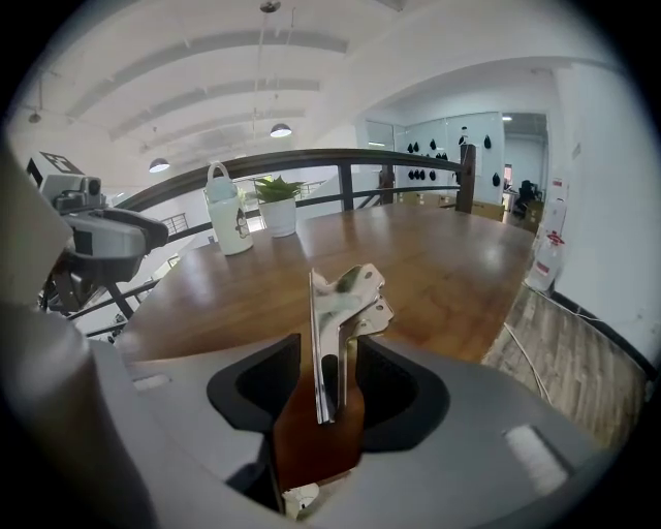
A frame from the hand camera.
(1) camera distance: the spot at pixel 245,142 less than the spot at pixel 408,152? Write 1 for yes and 0 for no.
Solution: 0
(2) What is the direct line distance between the spot at pixel 270,210 and the spot at pixel 306,114? Answer in a sentence.
Solution: The 3D distance between the spot at pixel 270,210 and the spot at pixel 306,114 comes to 5538 millimeters.
(3) Please estimate how far the spot at pixel 263,302 lies from the spot at pixel 243,298. Answer in a sentence.
Solution: The estimated distance from the spot at pixel 243,298 to the spot at pixel 263,302 is 37 millimeters.
(4) The spot at pixel 270,210: less than 200 millimeters from camera? Write 1 for yes and 0 for no.
Solution: 0
